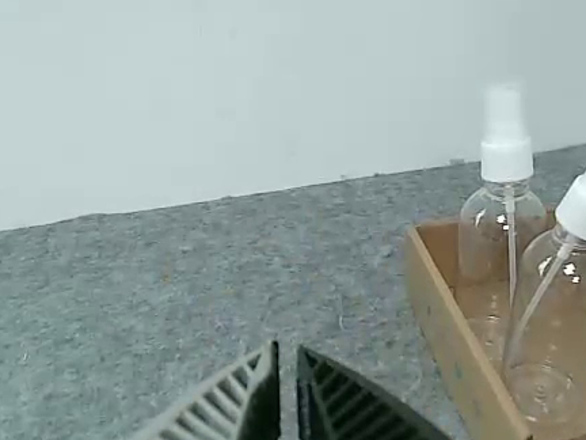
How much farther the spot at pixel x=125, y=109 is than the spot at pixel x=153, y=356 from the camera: twelve centimetres.
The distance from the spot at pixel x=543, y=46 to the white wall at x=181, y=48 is twenty-six centimetres.
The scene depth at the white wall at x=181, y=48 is forty-three centimetres.
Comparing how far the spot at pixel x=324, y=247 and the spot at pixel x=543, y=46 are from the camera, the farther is the spot at pixel x=543, y=46.
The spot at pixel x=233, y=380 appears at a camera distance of eleven centimetres.
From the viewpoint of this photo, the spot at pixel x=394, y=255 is thirty-seven centimetres away.
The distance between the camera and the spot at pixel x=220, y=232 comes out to forty-one centimetres.
